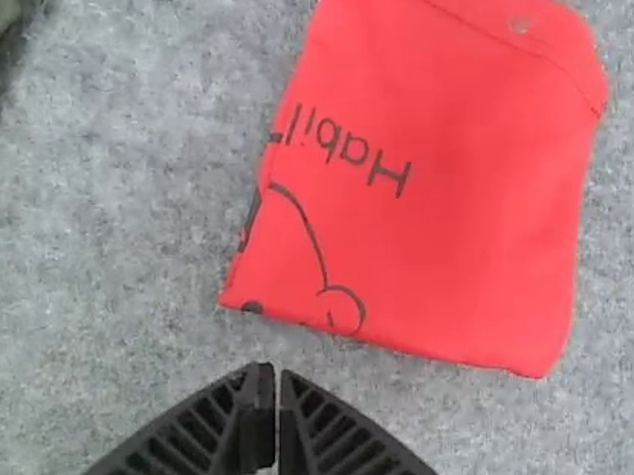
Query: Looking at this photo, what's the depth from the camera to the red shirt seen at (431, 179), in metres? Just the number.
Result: 0.301
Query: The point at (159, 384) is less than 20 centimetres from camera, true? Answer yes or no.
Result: No
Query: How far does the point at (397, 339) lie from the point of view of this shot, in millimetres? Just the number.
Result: 295
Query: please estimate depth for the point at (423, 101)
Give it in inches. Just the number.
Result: 11.7
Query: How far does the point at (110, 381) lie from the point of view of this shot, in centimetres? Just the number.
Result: 28.1
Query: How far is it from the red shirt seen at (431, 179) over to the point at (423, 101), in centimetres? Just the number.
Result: 3.3
